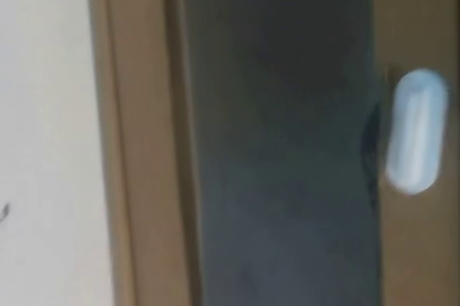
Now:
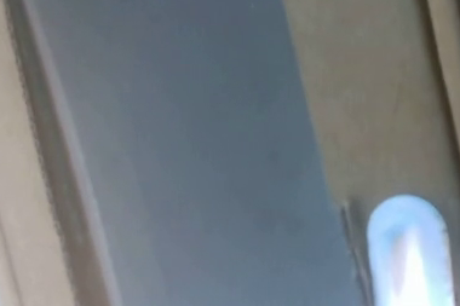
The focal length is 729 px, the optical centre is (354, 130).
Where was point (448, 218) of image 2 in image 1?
[447, 90]
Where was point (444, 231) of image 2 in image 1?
[443, 98]
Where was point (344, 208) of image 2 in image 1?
[384, 71]
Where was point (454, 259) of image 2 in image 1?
[445, 115]
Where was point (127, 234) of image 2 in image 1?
[212, 68]
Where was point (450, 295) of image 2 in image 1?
[439, 136]
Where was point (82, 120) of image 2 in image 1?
out of view
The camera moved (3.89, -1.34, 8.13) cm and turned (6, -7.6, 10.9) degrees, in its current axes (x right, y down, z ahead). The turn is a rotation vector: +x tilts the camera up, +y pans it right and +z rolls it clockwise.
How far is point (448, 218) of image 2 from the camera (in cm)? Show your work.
Same point in image 1: (447, 90)
Lens distortion: small
Without the rotation = (447, 90) rotated by (-6, 7.6, -10.9) degrees = (545, 139)
Shift in x = 545 - 448 = 97 px
Pixels from centre = 545 - 354 = 191 px
Depth = (focal length * move right - pixels from centre * move ahead) / shift = (729 * 3.89 - 191 * 8.13) / 97 = (2835.81 - 1552.83) / 97 = 1282.98 / 97 = 13.2 cm
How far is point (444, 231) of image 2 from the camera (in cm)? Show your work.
Same point in image 1: (443, 98)
Lens distortion: small
Without the rotation = (443, 98) rotated by (-6, 7.6, -10.9) degrees = (542, 148)
Shift in x = 542 - 444 = 98 px
Pixels from centre = 542 - 354 = 188 px
Depth = (focal length * move right - pixels from centre * move ahead) / shift = (729 * 3.89 - 188 * 8.13) / 98 = (2835.81 - 1528.44) / 98 = 1307.37 / 98 = 13.3 cm
